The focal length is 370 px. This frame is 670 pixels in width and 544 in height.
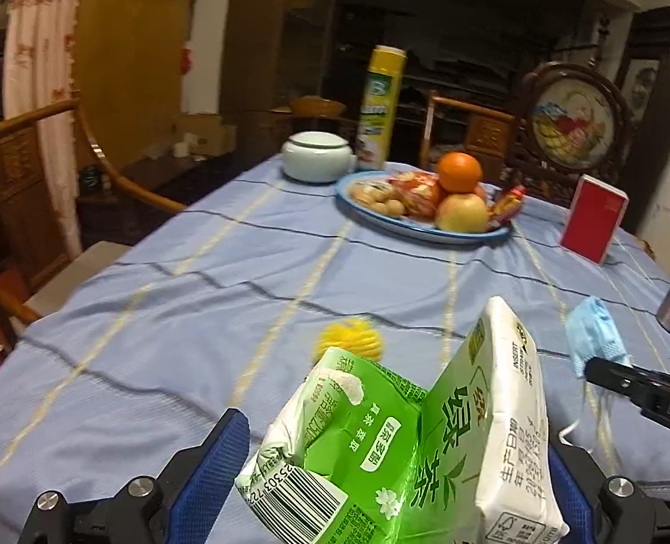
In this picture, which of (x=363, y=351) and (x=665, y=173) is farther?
(x=665, y=173)

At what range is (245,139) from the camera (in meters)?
2.31

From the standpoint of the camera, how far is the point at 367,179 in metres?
0.69

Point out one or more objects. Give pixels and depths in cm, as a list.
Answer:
- crushed green carton (410, 466): 11.5 cm

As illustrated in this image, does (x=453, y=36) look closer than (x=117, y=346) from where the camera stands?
No

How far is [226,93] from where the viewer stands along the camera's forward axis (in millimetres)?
2248

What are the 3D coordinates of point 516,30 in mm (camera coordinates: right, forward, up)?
(2213, 3634, 3302)

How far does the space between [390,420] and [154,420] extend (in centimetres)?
19.0

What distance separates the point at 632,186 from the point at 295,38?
8.014ft

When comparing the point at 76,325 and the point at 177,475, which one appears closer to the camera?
the point at 177,475

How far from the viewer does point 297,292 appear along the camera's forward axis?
15.05 inches

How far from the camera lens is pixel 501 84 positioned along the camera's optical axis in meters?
4.05

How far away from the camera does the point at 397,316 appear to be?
14.20 inches

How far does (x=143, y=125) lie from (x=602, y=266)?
7.947 feet

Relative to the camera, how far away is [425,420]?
121 millimetres

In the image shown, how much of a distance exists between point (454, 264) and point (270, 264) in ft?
0.78

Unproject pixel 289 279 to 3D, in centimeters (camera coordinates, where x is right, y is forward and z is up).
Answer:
(-5.0, 40.3, -0.7)

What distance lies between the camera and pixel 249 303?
357 millimetres
